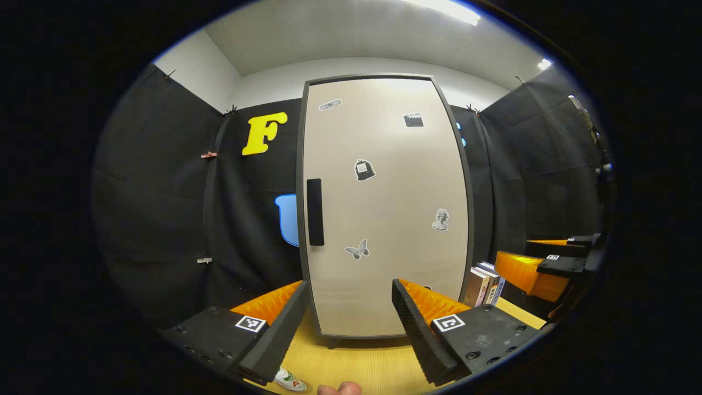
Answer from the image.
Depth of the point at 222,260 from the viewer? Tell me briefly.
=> Roughly 77.4 cm.
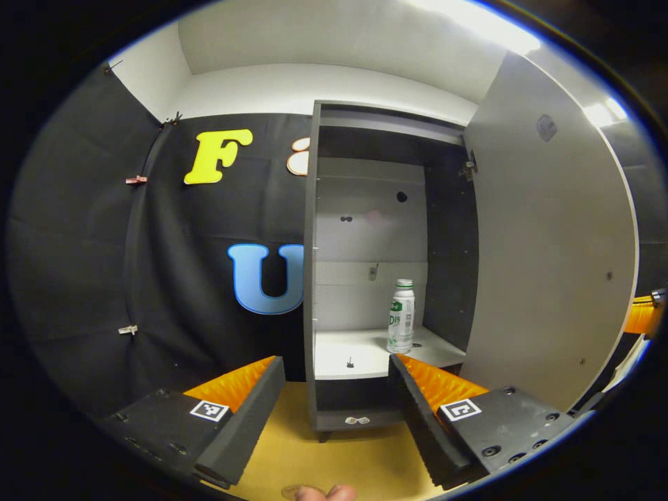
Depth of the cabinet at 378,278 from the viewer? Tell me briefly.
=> Roughly 65.8 cm.
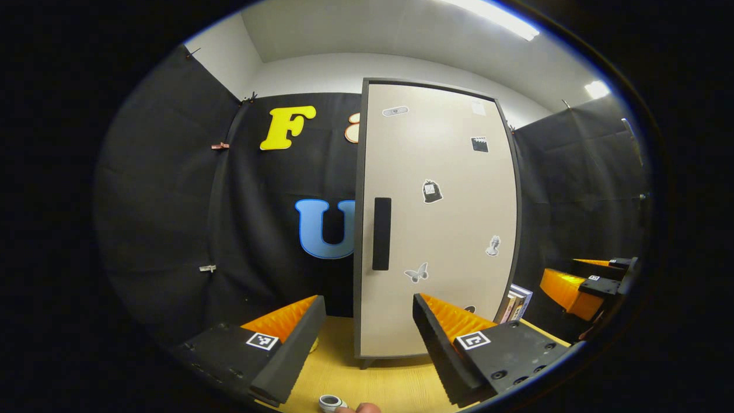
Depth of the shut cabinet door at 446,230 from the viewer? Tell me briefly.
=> Roughly 34.6 cm.
